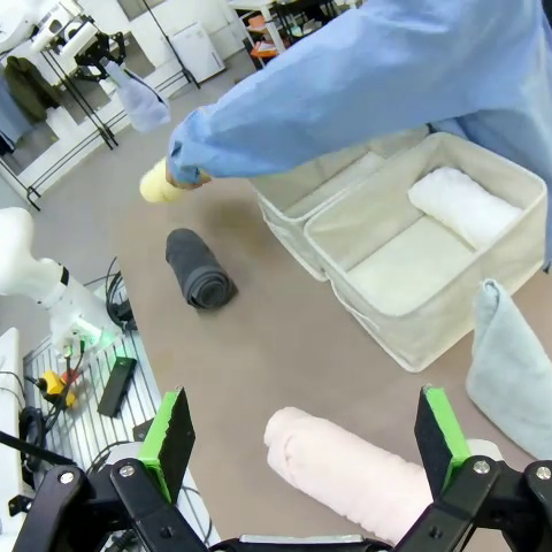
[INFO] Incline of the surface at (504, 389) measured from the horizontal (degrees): 78
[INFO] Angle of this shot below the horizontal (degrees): 46
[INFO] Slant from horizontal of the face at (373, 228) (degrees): 87
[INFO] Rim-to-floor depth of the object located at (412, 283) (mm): 134
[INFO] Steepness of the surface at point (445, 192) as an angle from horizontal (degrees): 6
